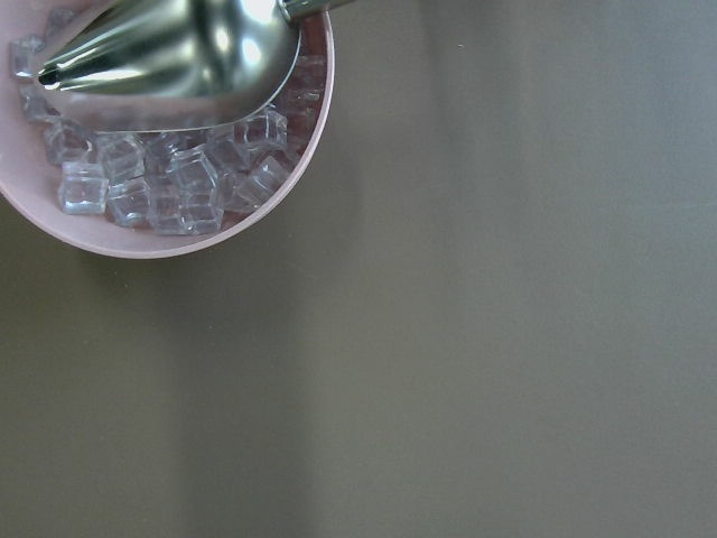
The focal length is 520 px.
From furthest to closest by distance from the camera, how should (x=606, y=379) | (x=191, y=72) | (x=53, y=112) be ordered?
1. (x=606, y=379)
2. (x=53, y=112)
3. (x=191, y=72)

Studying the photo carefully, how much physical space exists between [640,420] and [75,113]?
40.2 cm

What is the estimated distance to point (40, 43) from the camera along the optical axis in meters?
0.297

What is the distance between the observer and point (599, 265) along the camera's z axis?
352 mm

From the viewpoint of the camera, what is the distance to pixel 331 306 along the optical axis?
36.0 cm

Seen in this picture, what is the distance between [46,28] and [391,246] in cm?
24.8

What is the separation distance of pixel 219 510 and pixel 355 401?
0.123 m

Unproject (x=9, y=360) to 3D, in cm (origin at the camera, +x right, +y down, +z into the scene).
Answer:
(-25.1, 6.7, 37.0)

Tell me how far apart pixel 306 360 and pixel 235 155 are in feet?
0.482

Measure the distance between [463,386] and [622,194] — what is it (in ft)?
0.557

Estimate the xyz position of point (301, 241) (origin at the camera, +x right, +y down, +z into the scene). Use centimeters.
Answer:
(-4.0, -1.8, 36.2)

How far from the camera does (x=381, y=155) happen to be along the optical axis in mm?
360

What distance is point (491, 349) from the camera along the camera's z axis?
35.5cm

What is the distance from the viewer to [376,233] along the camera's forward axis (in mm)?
360

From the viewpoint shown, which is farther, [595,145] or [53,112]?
[595,145]

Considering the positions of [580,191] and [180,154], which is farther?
[580,191]

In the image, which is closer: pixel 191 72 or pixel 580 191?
pixel 191 72

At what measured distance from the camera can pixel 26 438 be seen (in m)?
0.369

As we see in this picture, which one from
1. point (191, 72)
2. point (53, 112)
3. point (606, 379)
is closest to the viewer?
point (191, 72)

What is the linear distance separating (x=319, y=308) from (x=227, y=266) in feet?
0.234

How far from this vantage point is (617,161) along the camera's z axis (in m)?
0.353

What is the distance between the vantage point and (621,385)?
1.151 ft

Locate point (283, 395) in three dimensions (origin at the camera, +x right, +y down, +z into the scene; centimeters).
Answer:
(-5.3, 8.9, 36.1)
